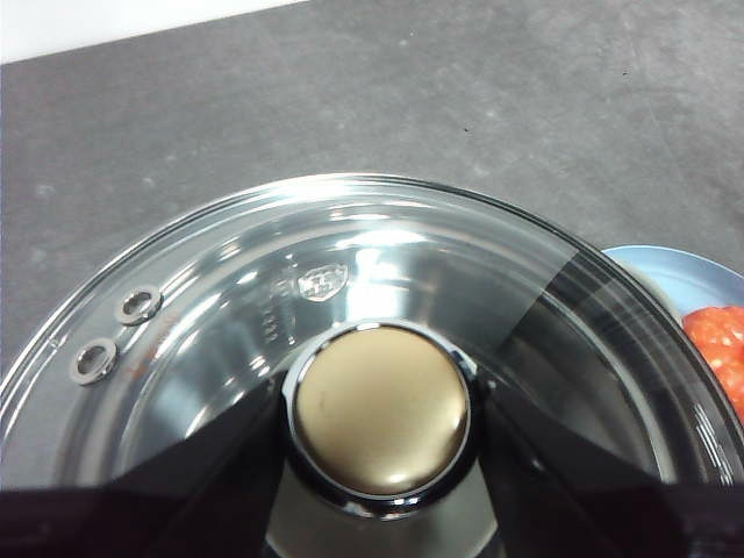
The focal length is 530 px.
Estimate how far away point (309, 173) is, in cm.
46.5
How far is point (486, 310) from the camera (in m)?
0.205
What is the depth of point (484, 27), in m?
0.647
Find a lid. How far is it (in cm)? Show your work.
Location: (205, 308)
Edge pixels: (37, 334), (682, 334)
Apparent size = 682 − 37 = 645 px
True size ≈ 21.6 cm
Distance = focal length × true size ÷ apparent size = 530 × 21.6 ÷ 645 = 17.7 cm
